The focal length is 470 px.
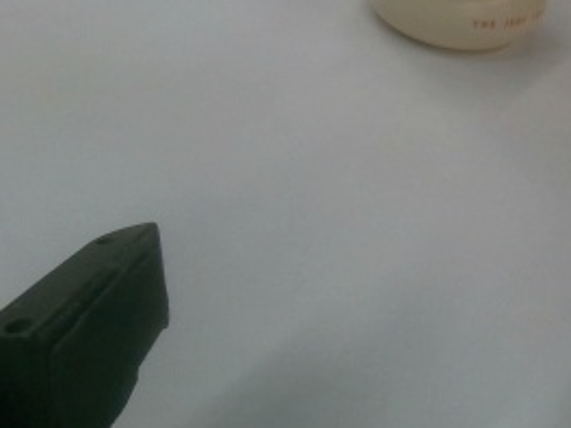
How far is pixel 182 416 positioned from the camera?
0.13 meters

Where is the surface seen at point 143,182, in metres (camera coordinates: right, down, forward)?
(-0.054, -0.012, 0.188)

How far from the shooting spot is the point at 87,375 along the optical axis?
0.222 ft

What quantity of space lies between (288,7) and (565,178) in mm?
180

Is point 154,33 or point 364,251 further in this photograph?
point 154,33

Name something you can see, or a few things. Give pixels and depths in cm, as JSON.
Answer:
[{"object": "cup", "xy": [461, 1], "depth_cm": 22.4}]

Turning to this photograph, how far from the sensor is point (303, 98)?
0.22 meters

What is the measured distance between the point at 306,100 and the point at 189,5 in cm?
10.7

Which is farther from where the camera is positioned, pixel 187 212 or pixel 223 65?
pixel 223 65

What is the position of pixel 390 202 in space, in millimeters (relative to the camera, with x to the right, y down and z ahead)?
(41, -5, 181)

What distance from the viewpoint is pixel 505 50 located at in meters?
0.25

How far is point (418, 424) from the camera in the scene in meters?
0.13

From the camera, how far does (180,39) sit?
0.25 meters

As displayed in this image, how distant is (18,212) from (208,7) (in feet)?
0.53

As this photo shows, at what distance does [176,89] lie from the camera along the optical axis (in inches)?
8.83

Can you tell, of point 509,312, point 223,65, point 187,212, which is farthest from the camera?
point 223,65

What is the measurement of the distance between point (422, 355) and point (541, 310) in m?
0.05

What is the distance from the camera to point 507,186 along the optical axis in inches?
7.34
